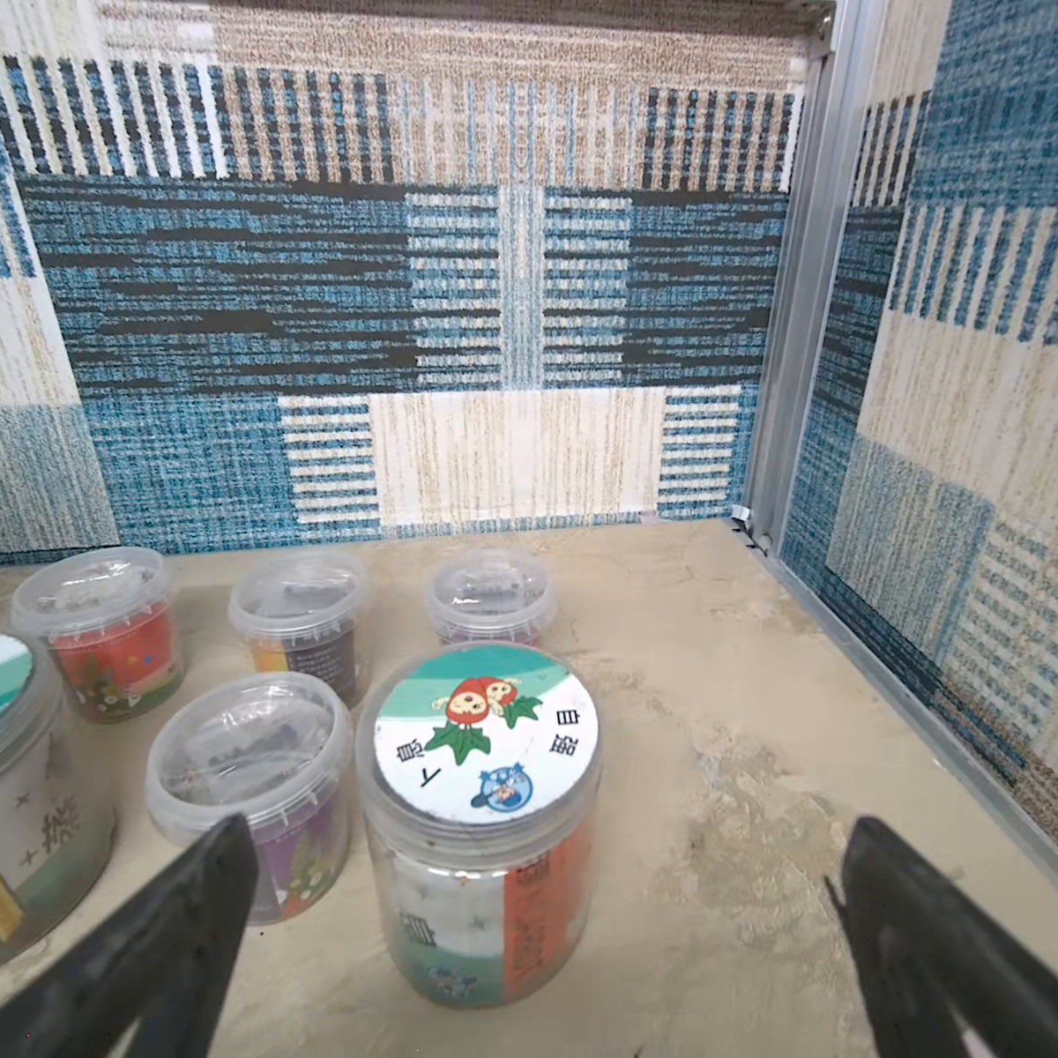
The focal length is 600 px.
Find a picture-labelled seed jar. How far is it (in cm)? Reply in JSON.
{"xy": [476, 733], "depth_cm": 20.9}
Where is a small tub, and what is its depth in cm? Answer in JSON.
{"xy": [94, 604], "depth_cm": 30.3}
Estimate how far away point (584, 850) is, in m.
0.206
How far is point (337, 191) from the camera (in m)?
0.431
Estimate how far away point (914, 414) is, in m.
0.395
